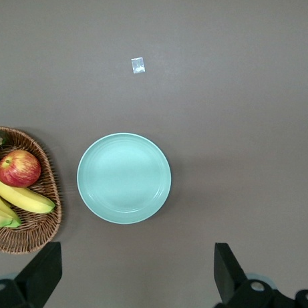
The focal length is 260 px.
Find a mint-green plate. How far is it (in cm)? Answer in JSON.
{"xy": [124, 179], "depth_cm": 56.8}
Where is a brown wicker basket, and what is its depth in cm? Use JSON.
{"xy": [39, 218], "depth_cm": 57.7}
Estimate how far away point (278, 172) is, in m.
0.571
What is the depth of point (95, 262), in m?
0.602
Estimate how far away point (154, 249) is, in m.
0.598
